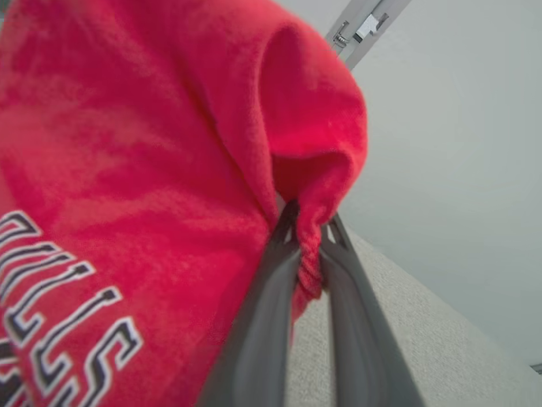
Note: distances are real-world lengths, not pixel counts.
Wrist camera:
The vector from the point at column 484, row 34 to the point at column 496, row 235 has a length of 358 mm.
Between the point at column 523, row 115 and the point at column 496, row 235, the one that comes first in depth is the point at column 523, row 115.
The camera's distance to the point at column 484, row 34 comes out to 322 mm.
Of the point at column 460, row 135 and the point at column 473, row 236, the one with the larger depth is the point at column 473, row 236.
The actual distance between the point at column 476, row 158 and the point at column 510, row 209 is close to 123 mm.
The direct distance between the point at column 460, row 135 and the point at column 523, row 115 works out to 84 mm.
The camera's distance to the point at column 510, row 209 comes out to 446 mm.
